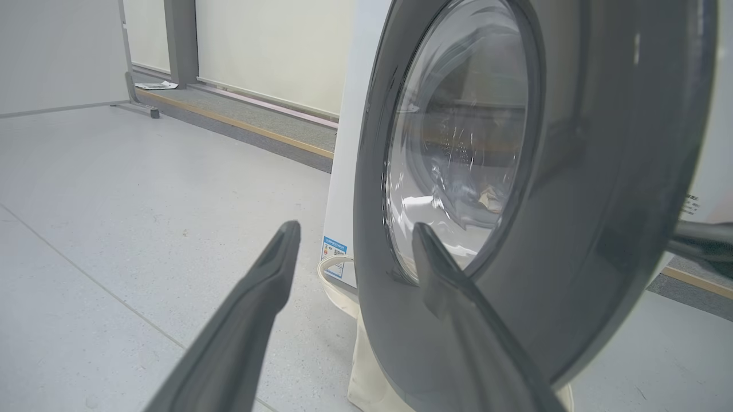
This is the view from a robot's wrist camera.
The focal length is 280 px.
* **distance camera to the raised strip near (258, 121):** 1.54 m
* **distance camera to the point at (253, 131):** 1.48 m
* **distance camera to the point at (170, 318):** 0.61 m
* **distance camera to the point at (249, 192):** 1.12 m
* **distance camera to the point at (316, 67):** 1.47 m
